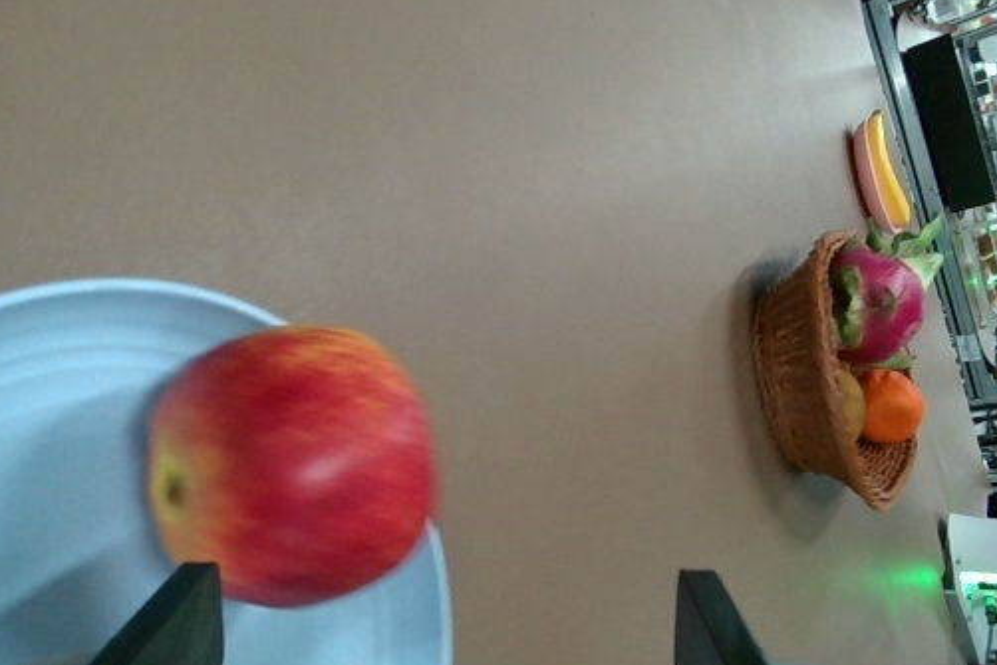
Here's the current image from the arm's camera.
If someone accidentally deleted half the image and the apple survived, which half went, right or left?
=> right
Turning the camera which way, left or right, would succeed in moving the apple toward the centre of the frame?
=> left
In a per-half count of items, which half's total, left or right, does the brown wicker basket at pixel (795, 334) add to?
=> right
